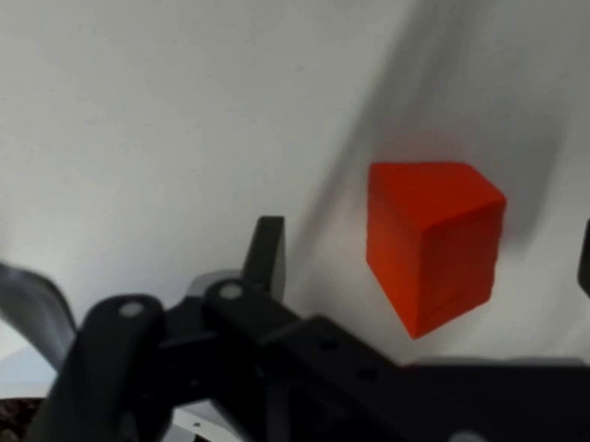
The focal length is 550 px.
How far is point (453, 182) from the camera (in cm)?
16.9
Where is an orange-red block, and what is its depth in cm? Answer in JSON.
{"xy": [435, 204], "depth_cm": 15.7}
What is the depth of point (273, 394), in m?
0.096
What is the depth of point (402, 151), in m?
0.180
